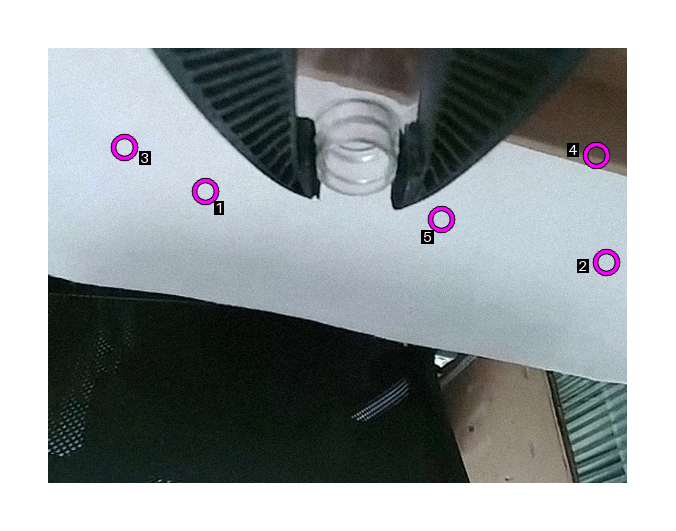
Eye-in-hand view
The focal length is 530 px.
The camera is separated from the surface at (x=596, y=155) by 0.183 meters.
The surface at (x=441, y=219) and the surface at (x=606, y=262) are 0.109 meters apart.
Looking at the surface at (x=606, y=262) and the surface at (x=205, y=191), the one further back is the surface at (x=606, y=262).
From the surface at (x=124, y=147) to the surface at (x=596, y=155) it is 0.199 meters.
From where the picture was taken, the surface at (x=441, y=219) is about 0.280 meters away.
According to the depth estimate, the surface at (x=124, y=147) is 0.244 meters from the camera.
